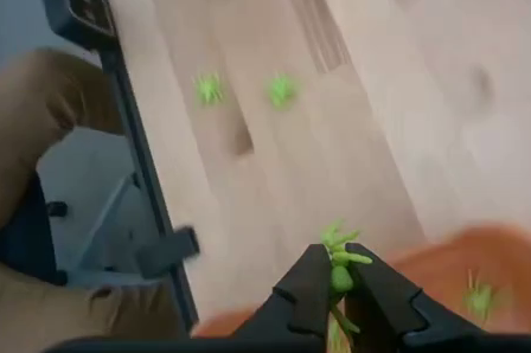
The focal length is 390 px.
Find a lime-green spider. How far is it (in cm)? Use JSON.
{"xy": [209, 81], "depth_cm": 34.7}
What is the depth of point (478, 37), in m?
0.268
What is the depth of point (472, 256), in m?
0.236
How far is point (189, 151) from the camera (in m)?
0.353
